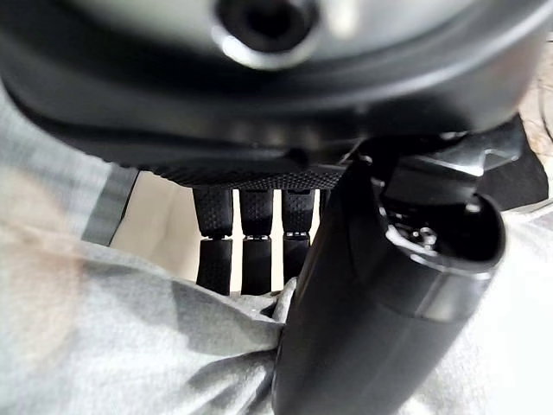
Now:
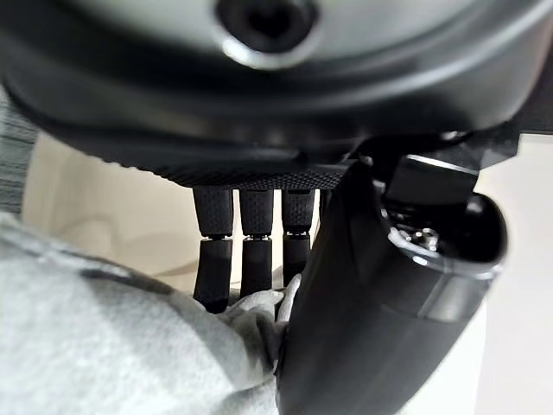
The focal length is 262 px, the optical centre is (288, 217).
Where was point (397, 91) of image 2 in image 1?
on the gripper
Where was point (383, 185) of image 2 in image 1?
on the gripper
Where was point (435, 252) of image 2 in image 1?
on the gripper
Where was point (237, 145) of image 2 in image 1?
on the gripper
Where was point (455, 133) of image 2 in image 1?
on the gripper
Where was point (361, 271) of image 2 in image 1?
on the gripper
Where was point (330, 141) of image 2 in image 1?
on the gripper
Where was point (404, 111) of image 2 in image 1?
on the gripper
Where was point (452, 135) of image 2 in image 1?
on the gripper
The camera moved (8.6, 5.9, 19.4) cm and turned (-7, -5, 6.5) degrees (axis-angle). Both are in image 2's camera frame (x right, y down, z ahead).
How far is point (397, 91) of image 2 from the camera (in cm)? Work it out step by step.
Match in image 1: it moves with the camera, so can't triangulate
Estimated depth ≈ 4.5 cm
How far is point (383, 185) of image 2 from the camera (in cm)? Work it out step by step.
Match in image 1: it moves with the camera, so can't triangulate
Estimated depth ≈ 6.0 cm
